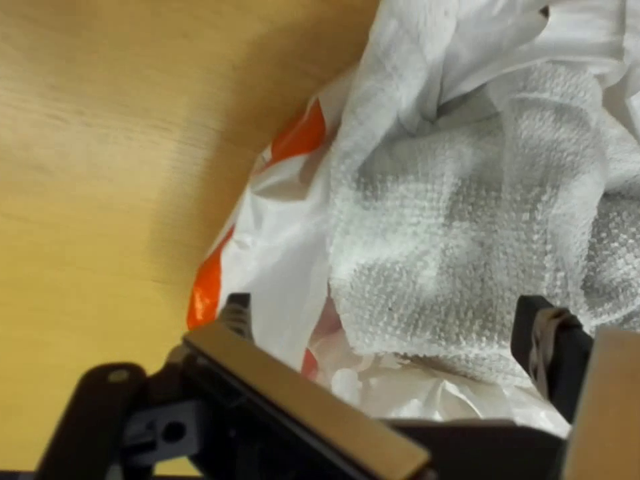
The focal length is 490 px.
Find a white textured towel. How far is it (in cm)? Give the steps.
Location: (504, 201)
Edges: (487, 380), (557, 62)
Size in pixels = sqrt((557 - 487)**2 + (380 - 62)**2) = 326 px
True size ~ 15.1 cm
Depth = focal length * true size / size in pixels = 490 * 15.1 / 326 = 22.7 cm
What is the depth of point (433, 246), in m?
0.224
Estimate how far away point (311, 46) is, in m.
0.225
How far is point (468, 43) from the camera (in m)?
0.210
